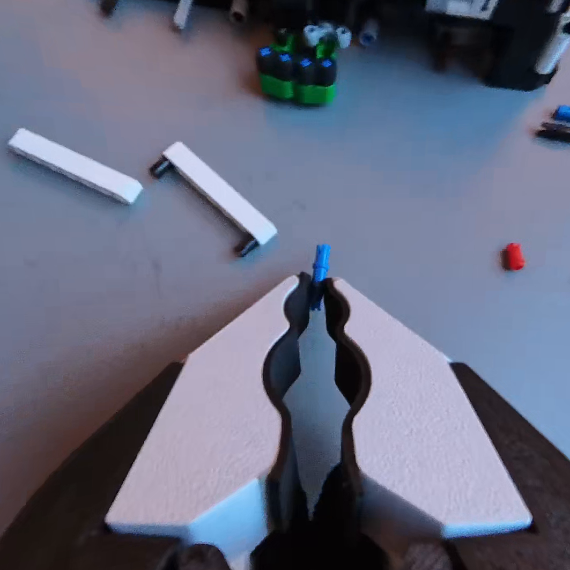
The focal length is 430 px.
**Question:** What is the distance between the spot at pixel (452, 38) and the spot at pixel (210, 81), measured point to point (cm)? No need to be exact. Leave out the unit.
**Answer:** 11

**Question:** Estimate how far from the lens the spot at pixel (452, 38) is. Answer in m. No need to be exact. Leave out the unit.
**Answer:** 0.19

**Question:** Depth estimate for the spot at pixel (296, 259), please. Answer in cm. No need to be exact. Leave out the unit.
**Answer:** 17

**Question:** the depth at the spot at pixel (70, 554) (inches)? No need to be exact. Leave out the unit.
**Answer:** 2

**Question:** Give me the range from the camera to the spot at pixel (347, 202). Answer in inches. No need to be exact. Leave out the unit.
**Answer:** 7

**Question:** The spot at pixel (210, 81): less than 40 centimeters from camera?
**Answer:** Yes

